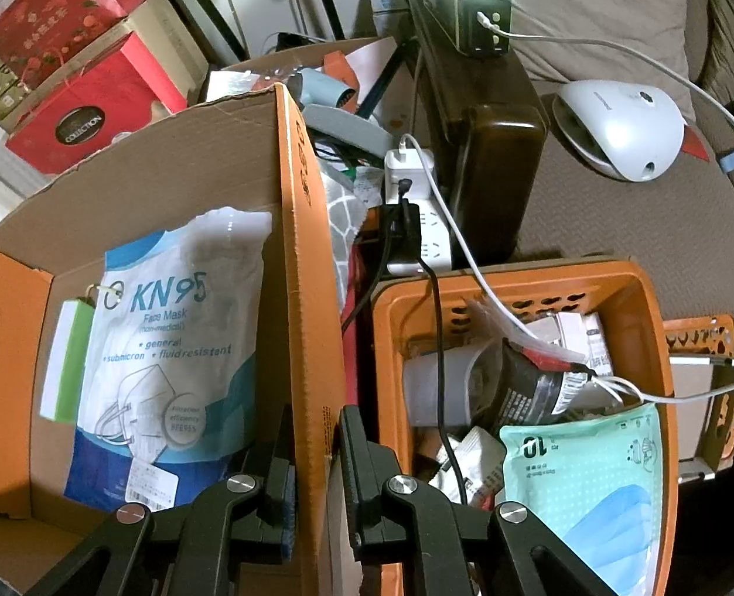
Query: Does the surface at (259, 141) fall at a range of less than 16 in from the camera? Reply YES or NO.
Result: YES
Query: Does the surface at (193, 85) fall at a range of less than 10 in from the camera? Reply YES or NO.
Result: NO
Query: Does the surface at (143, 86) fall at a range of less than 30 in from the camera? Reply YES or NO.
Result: YES
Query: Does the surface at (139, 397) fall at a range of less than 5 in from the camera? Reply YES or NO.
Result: NO
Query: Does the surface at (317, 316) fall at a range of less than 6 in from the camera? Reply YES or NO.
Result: YES
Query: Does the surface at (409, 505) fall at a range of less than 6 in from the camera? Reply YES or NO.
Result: YES
